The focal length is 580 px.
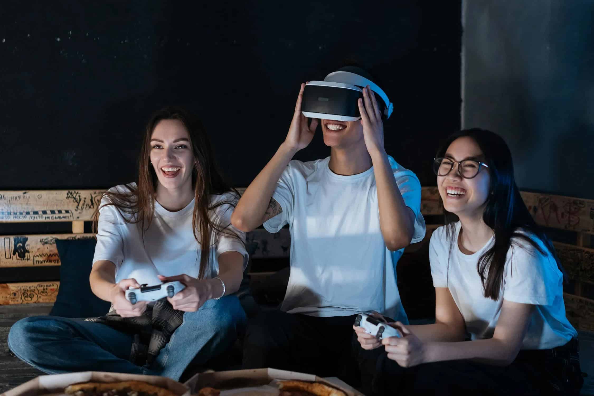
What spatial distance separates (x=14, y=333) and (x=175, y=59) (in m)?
1.78

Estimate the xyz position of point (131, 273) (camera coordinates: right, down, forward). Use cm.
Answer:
(-58, 27, 204)

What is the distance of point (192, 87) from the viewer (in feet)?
10.2

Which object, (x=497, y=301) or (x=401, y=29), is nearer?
(x=497, y=301)

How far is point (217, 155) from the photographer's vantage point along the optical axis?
10.4 ft

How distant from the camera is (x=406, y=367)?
144cm

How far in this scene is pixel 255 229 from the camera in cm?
319

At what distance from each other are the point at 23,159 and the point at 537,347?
8.39 feet

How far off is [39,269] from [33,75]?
1012 millimetres

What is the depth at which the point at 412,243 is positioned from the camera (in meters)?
2.02

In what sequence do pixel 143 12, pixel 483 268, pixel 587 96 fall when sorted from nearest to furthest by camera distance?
pixel 483 268
pixel 587 96
pixel 143 12

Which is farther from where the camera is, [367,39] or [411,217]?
[367,39]

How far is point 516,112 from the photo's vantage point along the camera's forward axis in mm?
2943

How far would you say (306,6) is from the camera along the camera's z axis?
3203mm

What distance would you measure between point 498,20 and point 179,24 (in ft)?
5.56

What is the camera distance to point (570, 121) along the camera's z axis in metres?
2.60

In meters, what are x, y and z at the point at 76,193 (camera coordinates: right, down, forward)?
(-1.15, -0.02, 3.00)

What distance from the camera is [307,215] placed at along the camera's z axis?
6.75 feet

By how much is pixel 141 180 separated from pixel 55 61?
1240mm

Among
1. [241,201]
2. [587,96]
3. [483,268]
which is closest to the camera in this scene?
[483,268]

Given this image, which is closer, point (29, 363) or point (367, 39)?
point (29, 363)

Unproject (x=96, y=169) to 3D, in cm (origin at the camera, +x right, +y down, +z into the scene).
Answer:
(-106, -15, 304)

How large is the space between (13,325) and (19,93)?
1563 mm
